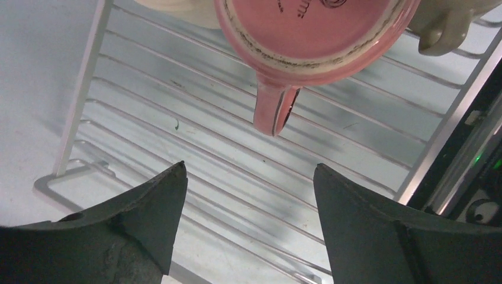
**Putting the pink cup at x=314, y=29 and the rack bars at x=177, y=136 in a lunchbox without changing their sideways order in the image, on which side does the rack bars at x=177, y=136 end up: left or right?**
Left.

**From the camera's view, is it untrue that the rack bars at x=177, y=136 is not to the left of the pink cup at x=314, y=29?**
Yes.

